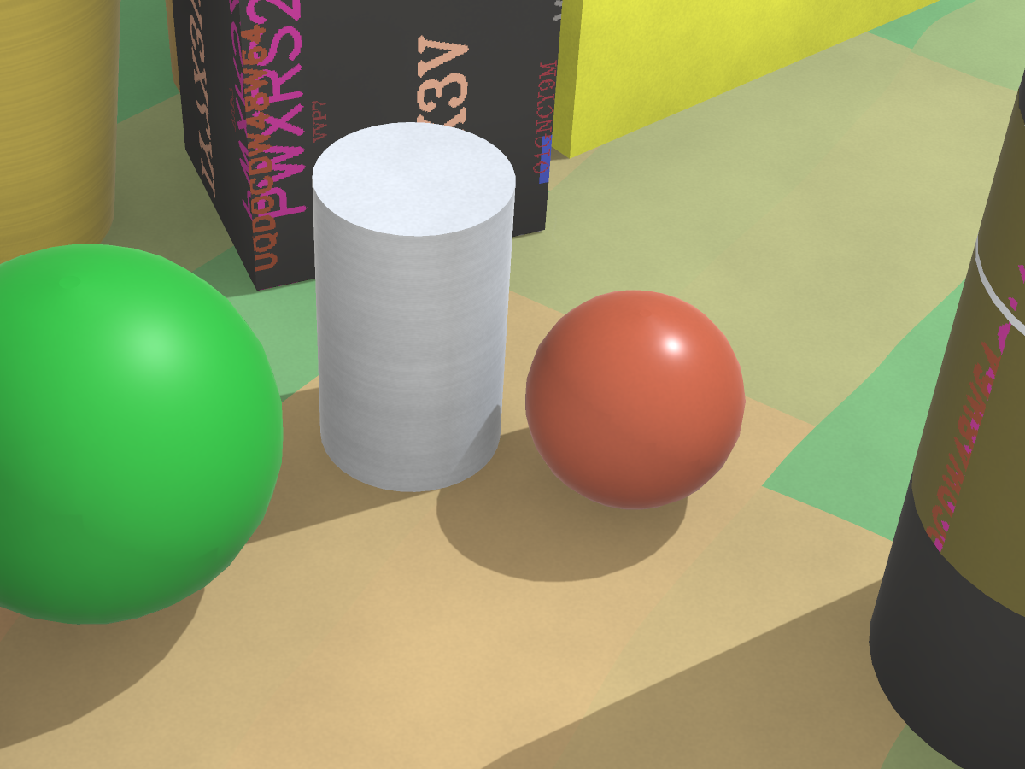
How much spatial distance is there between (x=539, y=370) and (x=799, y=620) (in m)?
0.068

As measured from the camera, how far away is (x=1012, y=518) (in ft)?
0.856

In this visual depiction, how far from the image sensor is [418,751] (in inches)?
11.52

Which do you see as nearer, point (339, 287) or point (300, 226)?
point (339, 287)

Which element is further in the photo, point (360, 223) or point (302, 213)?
point (302, 213)

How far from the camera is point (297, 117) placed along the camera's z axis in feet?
1.187

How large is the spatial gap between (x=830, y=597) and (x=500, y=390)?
76 millimetres

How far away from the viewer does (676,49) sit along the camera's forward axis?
0.440 metres

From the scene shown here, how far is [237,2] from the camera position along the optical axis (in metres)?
0.340

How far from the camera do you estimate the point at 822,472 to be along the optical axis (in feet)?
1.151

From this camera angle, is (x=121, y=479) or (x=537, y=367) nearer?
(x=121, y=479)

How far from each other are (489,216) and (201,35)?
0.110 meters

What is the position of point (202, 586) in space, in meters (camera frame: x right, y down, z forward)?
(-0.054, 0.035, 0.297)

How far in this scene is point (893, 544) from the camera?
30.3 centimetres

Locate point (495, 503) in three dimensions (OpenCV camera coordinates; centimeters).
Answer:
(-0.3, 2.4, 33.9)

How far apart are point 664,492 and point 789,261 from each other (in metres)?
0.106

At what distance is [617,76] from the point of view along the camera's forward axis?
43.1 centimetres
